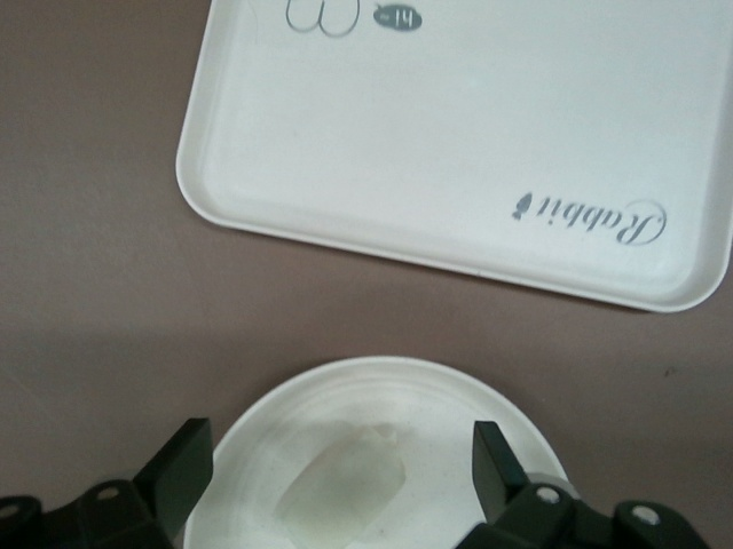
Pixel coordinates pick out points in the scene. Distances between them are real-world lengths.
Calculate the distance from the spot at (x=665, y=493) to the spot at (x=187, y=503).

approximately 24.2 cm

Give me the range from the camera to the spot at (x=355, y=483).

approximately 22.5 cm

Estimate the real-world distance between the spot at (x=348, y=224) and the spot at (x=355, y=483).

approximately 13.5 cm

From this vantage point, how far off is the spot at (x=676, y=522)?

approximately 9.4 cm

How far are the spot at (x=107, y=349) and the spot at (x=676, y=522) from each other?

approximately 26.0 cm

Give the depth of the spot at (x=665, y=493) relative to the camera.

approximately 23.6 cm

